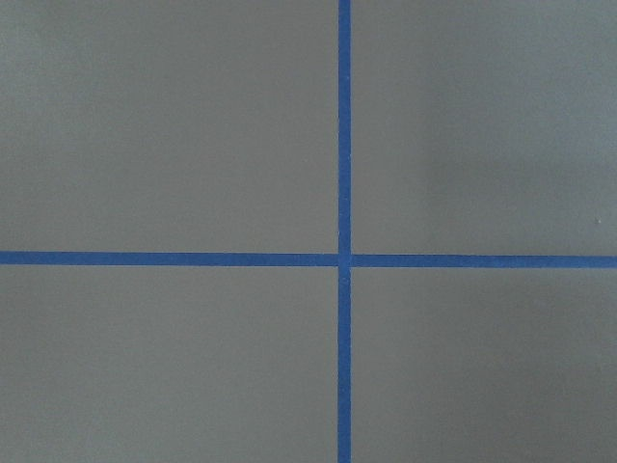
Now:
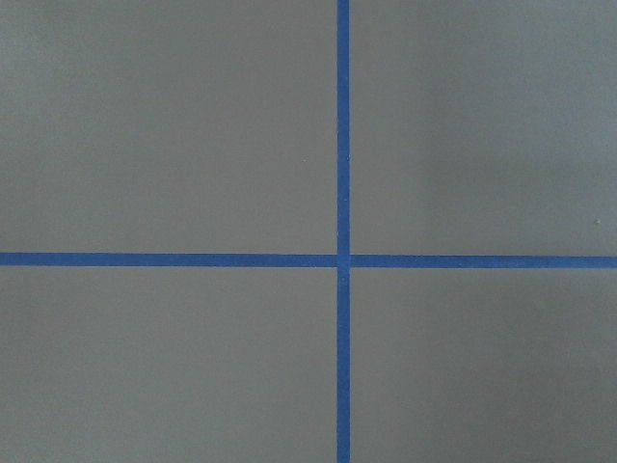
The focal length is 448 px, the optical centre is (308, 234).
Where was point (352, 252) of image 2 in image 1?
[353, 251]
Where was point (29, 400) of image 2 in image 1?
[30, 399]
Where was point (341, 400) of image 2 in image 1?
[342, 399]
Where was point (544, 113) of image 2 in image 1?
[545, 113]
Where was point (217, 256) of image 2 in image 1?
[218, 255]
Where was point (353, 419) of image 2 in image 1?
[354, 418]
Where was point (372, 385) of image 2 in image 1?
[373, 384]
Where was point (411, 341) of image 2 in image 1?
[412, 341]
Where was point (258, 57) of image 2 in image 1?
[260, 56]
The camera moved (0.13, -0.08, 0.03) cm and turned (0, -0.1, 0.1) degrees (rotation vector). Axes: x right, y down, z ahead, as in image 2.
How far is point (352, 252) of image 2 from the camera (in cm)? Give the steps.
Match in image 1: (353, 251)
Lens distortion: small
With the camera's turn undone = (353, 251) rotated by (0, 0.1, -0.1) degrees = (354, 251)
Parallax in x = 354 - 352 = 2 px, too small to triangulate
Depth ≈ 35.0 cm
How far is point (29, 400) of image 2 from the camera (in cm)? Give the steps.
Match in image 1: (30, 399)
Lens distortion: small
With the camera's turn undone = (30, 399) rotated by (0, 0.1, -0.1) degrees = (31, 399)
Parallax in x = 31 - 29 = 2 px, too small to triangulate
Depth ≈ 33.6 cm
